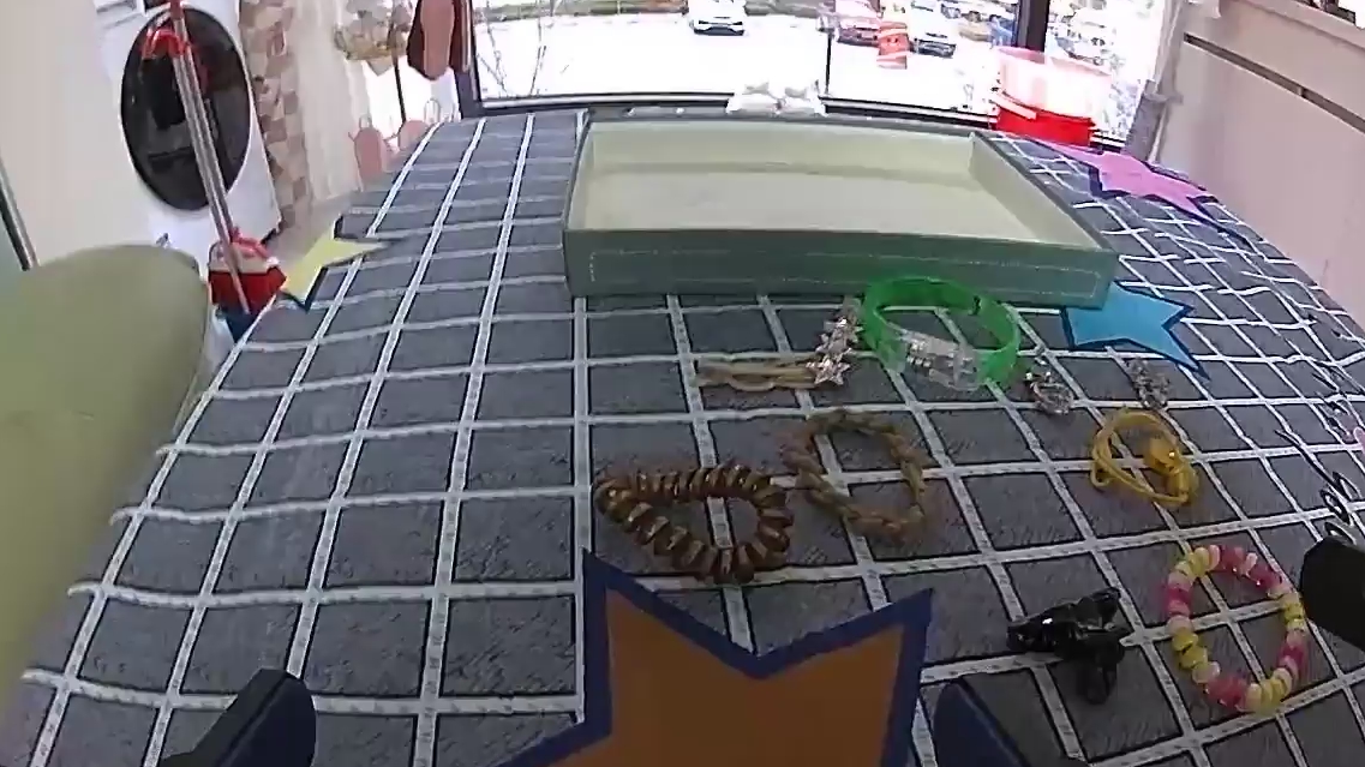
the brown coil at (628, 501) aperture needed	49 mm
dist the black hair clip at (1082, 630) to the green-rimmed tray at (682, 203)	335 mm
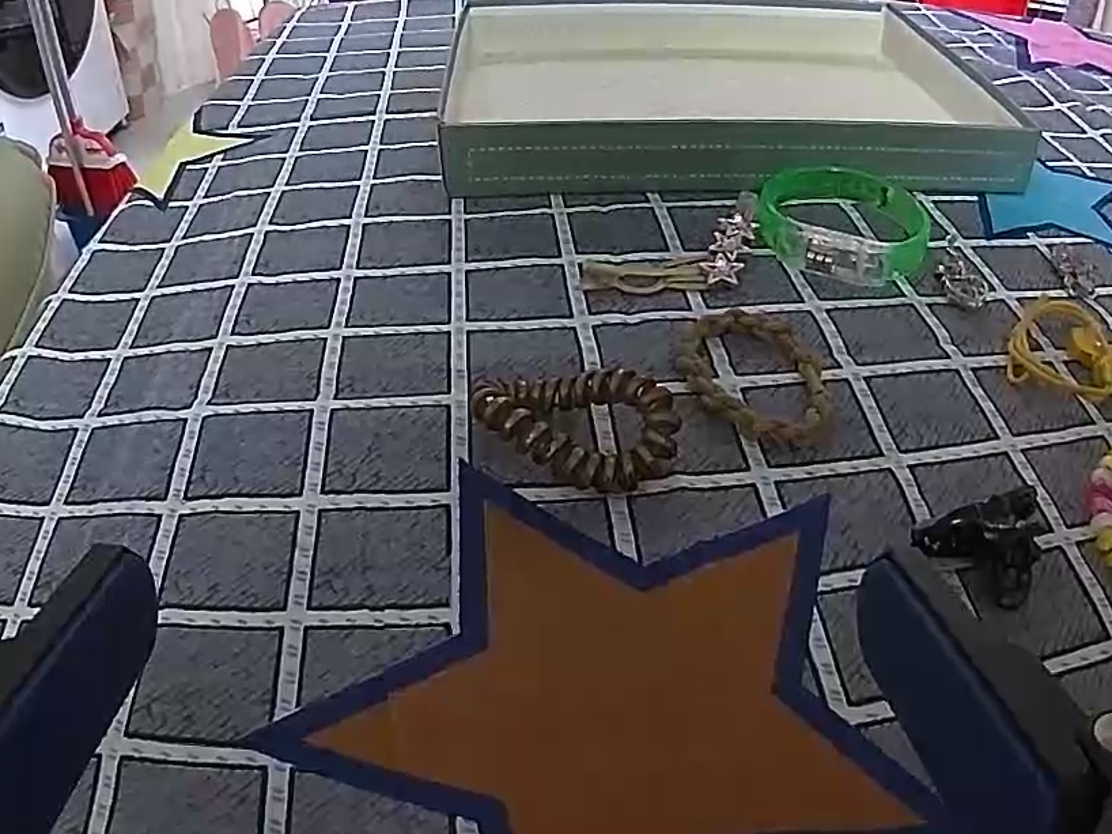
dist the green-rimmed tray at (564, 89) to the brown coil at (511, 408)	278 mm
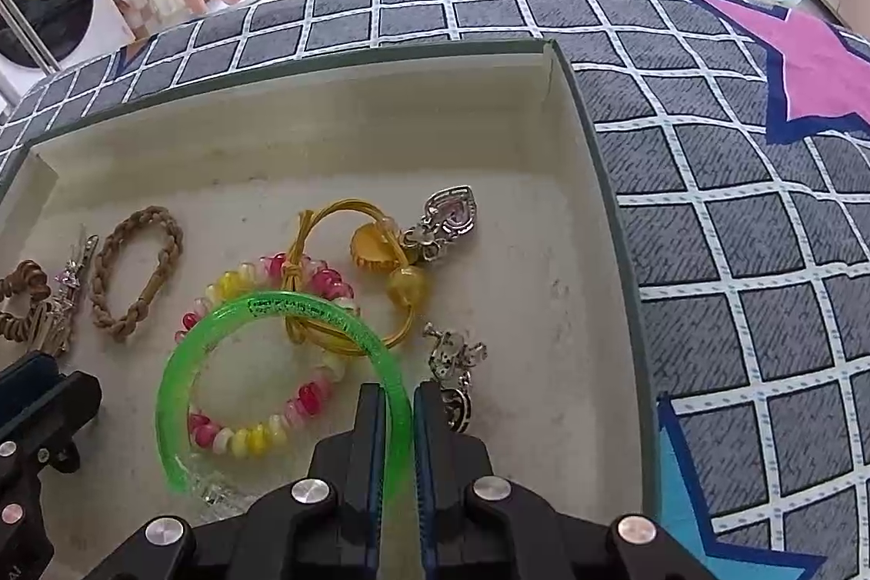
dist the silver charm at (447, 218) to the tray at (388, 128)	54 mm
